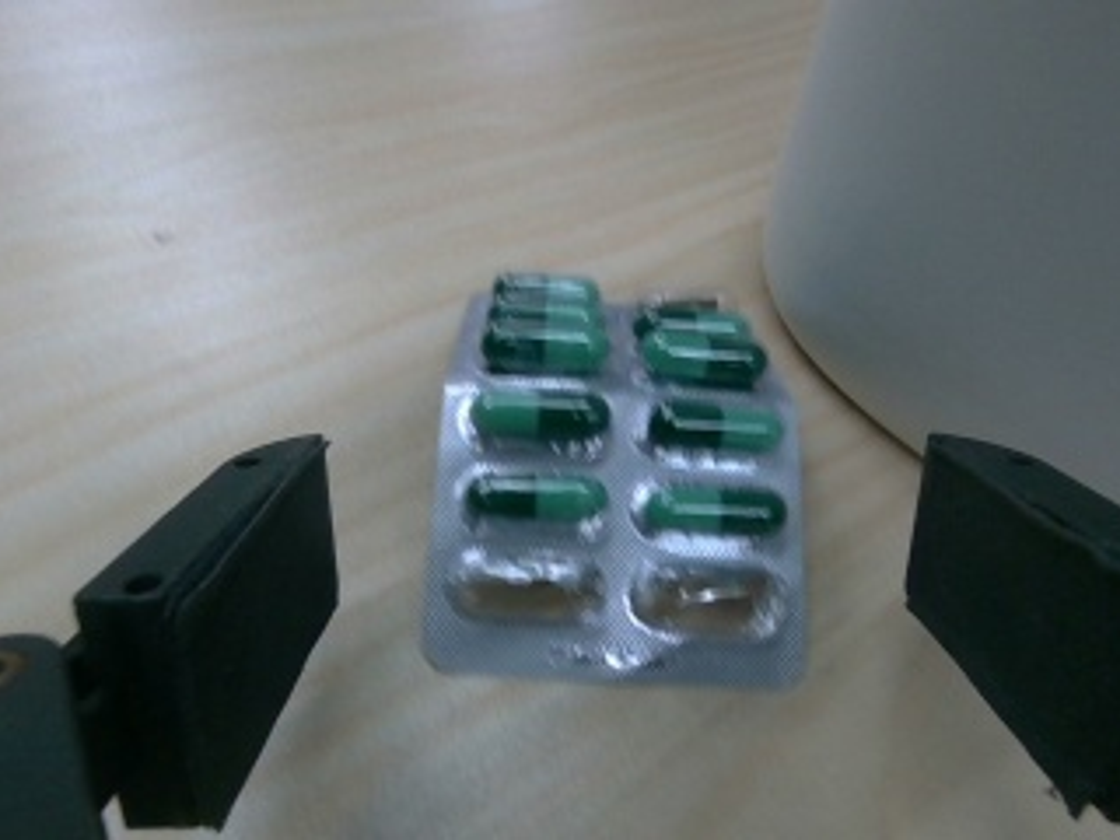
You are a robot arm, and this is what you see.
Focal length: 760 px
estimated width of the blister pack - 5.6 cm
